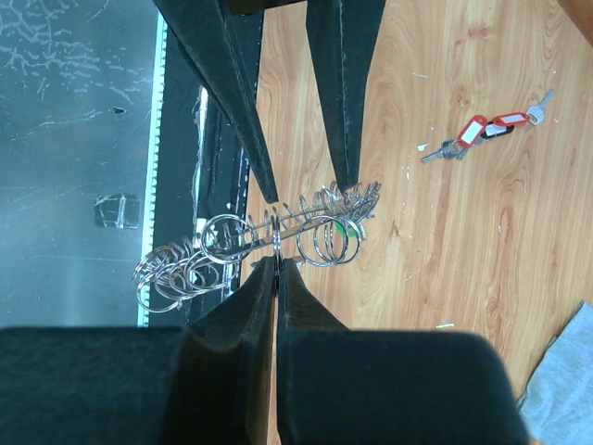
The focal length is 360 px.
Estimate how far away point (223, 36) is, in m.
0.098
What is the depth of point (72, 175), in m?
0.459
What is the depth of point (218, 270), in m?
0.483
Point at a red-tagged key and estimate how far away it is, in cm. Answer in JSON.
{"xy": [470, 133], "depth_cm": 48.0}
